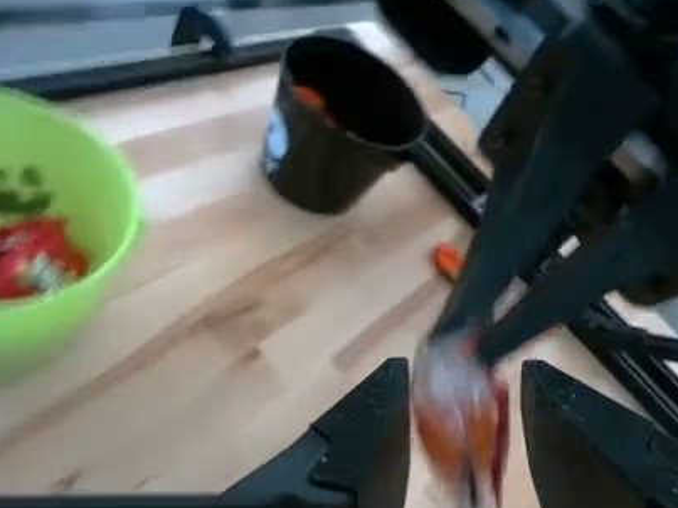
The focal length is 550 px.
Prompt: From the image, estimate how long the black cup @ (337,145) really is. [cm] Number only.
Response: 16.8

Prompt: What's the camera's distance to the black cup @ (337,145) in cm? Number only.
Response: 45.8

Prompt: To grasp the black cup @ (337,145), what opening width is needed in cm? Number only.
Response: 11.7

